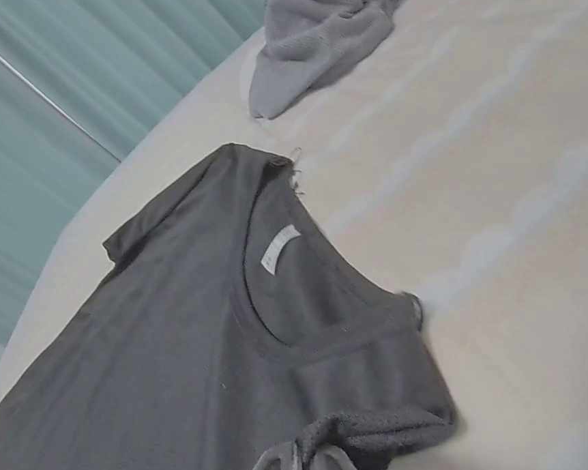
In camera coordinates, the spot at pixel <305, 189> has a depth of 241 mm.
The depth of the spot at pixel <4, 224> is 1570 mm.
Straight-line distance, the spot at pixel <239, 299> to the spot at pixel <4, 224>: 2052 mm.
